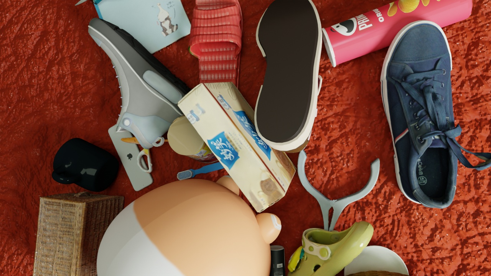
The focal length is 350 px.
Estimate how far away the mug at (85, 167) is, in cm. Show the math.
Edge pixels: (54, 156), (117, 172)
True size across the view ≈ 12.8 cm
Size in the image = √((117 - 54)² + (172 - 156)²) = 65 px
Depth = focal length × true size / size in the image = 350 × 12.8 / 65 = 68.9 cm
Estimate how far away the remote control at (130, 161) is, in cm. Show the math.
Edge pixels: (115, 124), (144, 187)
True size across the view ≈ 14.5 cm
Size in the image = √((144 - 115)² + (187 - 124)²) = 69 px
Depth = focal length × true size / size in the image = 350 × 14.5 / 69 = 73.6 cm
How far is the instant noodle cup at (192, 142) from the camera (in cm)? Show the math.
Edge pixels: (176, 118), (209, 163)
True size across the view ≈ 10.1 cm
Size in the image = √((209 - 176)² + (163 - 118)²) = 56 px
Depth = focal length × true size / size in the image = 350 × 10.1 / 56 = 63.1 cm
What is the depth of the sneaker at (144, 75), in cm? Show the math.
Edge pixels: (88, 29), (182, 115)
True size across the view ≈ 24.8 cm
Size in the image = √((182 - 88)² + (115 - 29)²) = 127 px
Depth = focal length × true size / size in the image = 350 × 24.8 / 127 = 68.3 cm
